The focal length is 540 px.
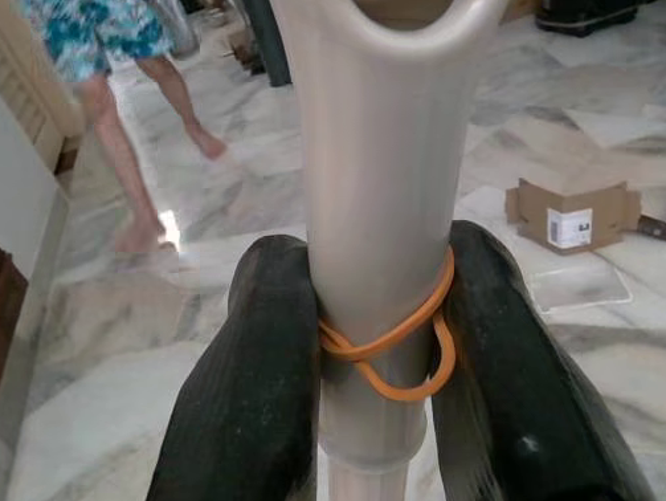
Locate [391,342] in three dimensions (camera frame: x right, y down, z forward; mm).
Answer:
(8, 13, 77)

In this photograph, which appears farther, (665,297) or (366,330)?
(665,297)

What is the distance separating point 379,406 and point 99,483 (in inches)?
42.75

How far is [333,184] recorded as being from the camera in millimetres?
67

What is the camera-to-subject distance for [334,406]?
0.092m

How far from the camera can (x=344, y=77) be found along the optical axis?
0.194 feet

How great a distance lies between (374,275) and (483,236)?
0.88 inches

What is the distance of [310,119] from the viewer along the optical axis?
0.064m

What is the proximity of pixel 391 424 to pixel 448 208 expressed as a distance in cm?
4.2

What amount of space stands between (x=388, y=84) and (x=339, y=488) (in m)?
0.095

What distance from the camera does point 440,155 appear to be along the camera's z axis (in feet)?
0.214

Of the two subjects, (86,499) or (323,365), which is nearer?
(323,365)

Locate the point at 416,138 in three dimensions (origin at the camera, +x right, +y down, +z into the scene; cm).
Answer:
(1.0, -1.3, 6.2)

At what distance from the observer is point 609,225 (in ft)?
3.619

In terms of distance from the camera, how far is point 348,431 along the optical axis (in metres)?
0.096

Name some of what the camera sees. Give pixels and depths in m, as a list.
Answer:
- upright broom handle (379, 245): 0.069 m

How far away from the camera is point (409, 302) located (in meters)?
0.075

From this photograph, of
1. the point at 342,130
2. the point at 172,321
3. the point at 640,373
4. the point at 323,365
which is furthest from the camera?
the point at 172,321
